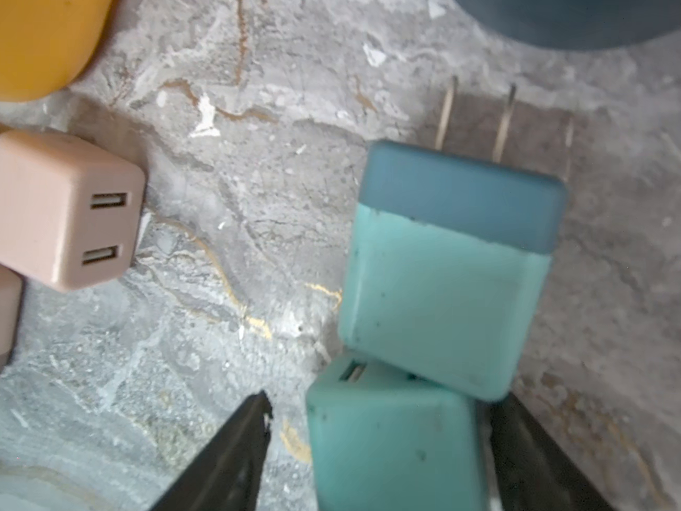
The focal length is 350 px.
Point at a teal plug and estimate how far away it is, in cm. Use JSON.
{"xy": [455, 224], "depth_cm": 7.3}
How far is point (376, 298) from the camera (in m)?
0.080
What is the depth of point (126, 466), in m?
0.143
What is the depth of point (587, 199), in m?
0.089
